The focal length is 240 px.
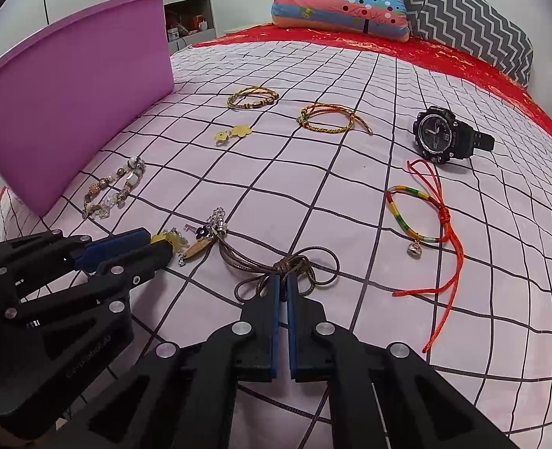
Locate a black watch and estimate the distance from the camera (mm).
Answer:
(440,137), 174 mm

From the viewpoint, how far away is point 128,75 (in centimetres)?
22.6

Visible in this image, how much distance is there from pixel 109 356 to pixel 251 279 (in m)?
0.08

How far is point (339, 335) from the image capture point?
7.4 cm

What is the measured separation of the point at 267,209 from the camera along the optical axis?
0.517 feet

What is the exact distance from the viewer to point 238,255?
0.14m

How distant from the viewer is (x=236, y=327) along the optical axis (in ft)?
0.26

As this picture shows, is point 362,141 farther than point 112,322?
Yes

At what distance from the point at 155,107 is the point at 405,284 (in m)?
0.37

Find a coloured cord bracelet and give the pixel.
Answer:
(447, 215)

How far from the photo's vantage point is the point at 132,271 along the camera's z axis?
0.346ft

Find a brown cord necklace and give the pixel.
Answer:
[241, 259]

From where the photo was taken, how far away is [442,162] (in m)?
0.18

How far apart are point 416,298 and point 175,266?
0.468 ft

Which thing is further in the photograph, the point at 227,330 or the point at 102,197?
the point at 102,197

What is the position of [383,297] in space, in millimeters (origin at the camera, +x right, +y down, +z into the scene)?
(58, 39, 116)

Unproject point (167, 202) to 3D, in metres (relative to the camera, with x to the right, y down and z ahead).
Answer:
(-0.084, -0.017, 0.172)

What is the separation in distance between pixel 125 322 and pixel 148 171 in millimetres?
164

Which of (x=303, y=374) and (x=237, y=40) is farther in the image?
(x=237, y=40)

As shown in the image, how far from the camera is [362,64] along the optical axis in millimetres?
391
